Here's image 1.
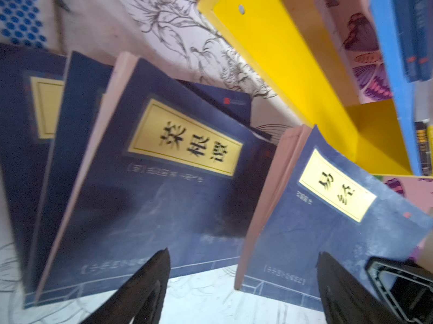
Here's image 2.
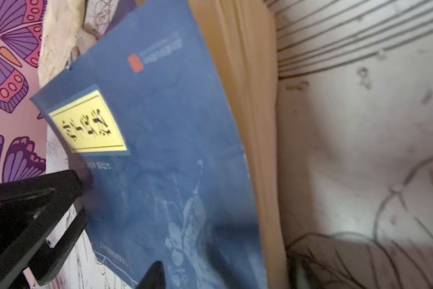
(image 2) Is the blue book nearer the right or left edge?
left
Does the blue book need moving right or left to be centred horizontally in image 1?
right
